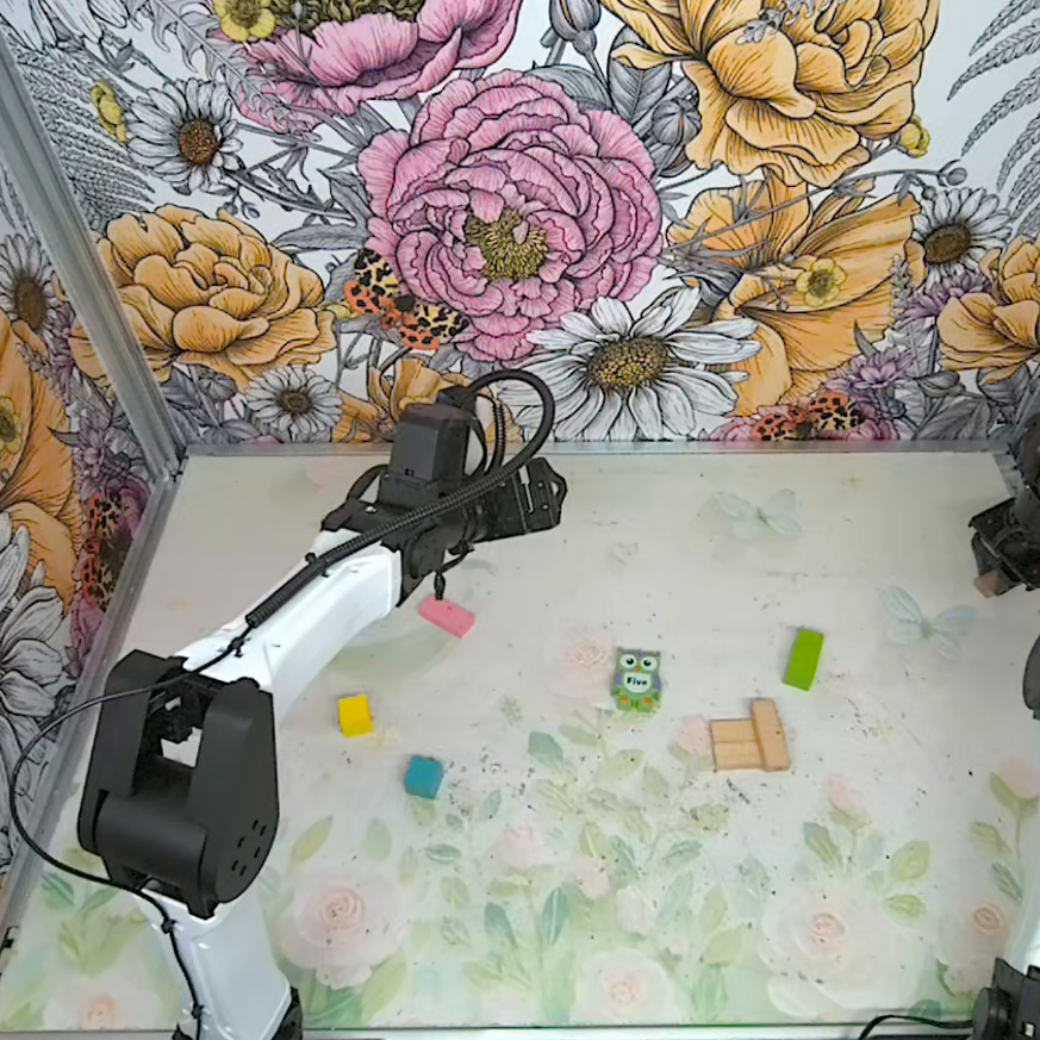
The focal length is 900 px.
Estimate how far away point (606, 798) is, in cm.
92.2
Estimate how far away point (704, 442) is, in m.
1.285
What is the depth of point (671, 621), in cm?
106.5
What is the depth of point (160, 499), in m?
1.255
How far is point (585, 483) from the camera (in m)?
1.219
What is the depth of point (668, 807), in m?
0.919
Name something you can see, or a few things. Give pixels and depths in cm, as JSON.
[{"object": "green wood block", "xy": [804, 646], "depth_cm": 101.5}, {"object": "teal small cube", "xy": [423, 777], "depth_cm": 93.4}, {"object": "yellow small cube", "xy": [355, 710], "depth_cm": 97.0}, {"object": "green owl number toy", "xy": [636, 682], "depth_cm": 98.6}]
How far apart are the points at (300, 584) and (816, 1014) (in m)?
0.594
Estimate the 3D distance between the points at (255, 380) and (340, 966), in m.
0.731
